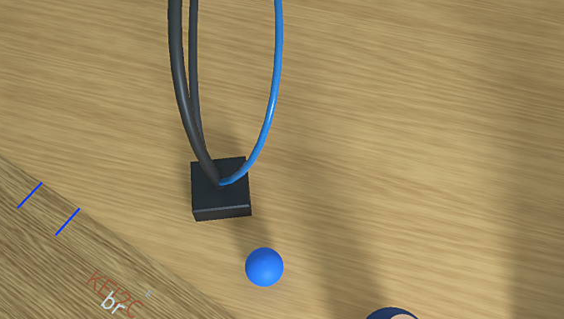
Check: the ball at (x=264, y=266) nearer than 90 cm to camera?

Yes

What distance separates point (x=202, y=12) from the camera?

Approximately 79.0 cm

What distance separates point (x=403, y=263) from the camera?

Approximately 60.1 cm

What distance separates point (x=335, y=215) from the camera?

Approximately 63.1 cm

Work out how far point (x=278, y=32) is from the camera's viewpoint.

Approximately 47.4 cm

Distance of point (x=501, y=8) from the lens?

Approximately 78.0 cm

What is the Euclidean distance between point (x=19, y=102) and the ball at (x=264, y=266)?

Approximately 42.0 cm

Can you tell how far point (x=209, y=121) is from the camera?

Approximately 69.8 cm

